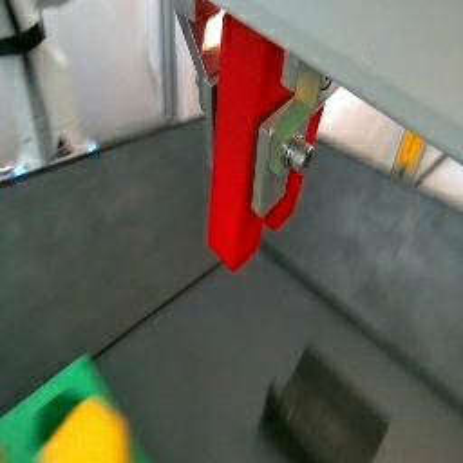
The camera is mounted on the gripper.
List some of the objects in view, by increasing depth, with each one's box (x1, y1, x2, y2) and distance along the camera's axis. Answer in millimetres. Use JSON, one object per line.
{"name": "yellow object", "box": [38, 398, 130, 463], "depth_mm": 250}
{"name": "green plastic block", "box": [0, 356, 150, 463], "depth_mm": 295}
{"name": "black plastic part", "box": [264, 347, 387, 463], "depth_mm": 371}
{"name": "black plastic part", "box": [0, 22, 45, 58], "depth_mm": 445}
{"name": "yellow object", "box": [392, 130, 425, 177], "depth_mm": 529}

